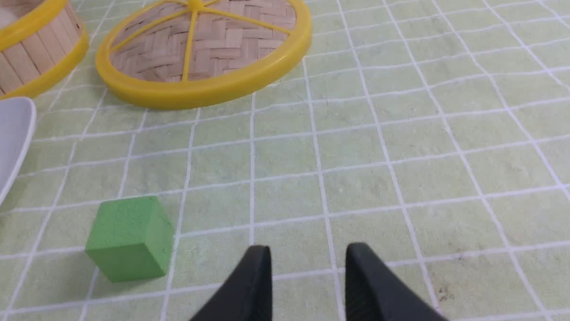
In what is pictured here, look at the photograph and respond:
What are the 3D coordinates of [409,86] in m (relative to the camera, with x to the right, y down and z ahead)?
(0.105, -0.063, 0.365)

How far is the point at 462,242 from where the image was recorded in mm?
248

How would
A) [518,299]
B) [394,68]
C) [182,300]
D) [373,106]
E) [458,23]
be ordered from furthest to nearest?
[458,23]
[394,68]
[373,106]
[182,300]
[518,299]

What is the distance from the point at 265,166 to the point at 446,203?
0.126 meters

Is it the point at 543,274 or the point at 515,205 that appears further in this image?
the point at 515,205

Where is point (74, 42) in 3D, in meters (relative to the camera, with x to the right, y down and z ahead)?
(-0.229, -0.128, 0.475)

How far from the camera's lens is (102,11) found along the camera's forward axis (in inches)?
22.92

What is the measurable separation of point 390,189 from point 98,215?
181 mm

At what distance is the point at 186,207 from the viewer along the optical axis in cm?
29.8

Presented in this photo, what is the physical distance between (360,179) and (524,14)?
0.894 ft

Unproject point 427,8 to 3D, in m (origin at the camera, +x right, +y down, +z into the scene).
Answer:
(0.152, -0.162, 0.462)

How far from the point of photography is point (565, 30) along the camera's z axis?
391mm

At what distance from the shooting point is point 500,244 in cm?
24.3

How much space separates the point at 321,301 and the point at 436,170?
0.401ft

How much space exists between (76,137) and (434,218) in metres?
0.298

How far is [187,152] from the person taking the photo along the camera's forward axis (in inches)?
13.41

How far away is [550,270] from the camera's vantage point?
0.228 meters

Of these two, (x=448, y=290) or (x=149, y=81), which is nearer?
(x=448, y=290)

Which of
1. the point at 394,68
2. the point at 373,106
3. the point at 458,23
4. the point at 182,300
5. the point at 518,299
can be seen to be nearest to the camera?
the point at 518,299

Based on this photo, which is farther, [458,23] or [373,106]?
[458,23]

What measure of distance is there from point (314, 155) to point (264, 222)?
0.224 ft

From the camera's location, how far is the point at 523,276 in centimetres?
22.8

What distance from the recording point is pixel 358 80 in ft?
1.249
